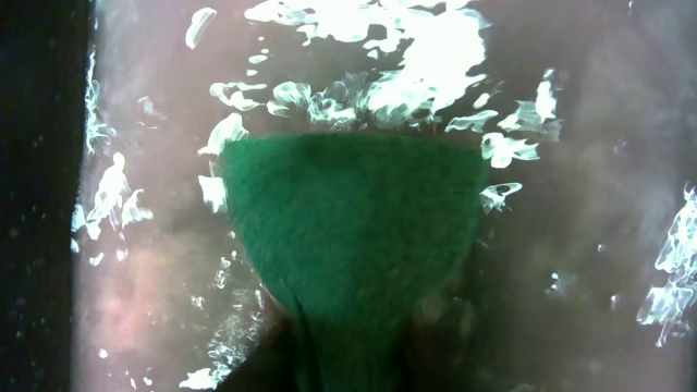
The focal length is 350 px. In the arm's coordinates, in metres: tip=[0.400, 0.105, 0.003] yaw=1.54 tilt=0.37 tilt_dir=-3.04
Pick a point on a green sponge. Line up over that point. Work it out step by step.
Green sponge: at (354, 203)
Going straight down, the gripper lands at: (344, 324)
Offset right in the image ≈ 0.002 m
Offset up in the image ≈ 0.033 m
Image right, in the arm's axes = (cos(yaw), sin(yaw)) = (cos(1.54), sin(1.54)) = (0.031, 1.000)
Image up, in the arm's axes = (-sin(yaw), cos(yaw)) = (-1.000, 0.031)
Move = offset right * image right + offset up * image up = 0.002 * (0.031, 1.000) + 0.033 * (-1.000, 0.031) = (-0.033, 0.003) m
New position = tip + move = (0.400, 0.105) + (-0.033, 0.003) = (0.367, 0.108) m
Length of the move = sqrt((-0.033)^2 + 0.003^2) = 0.033 m
Lined up before the move (within 0.02 m)? 0.033 >= 0.02, so no
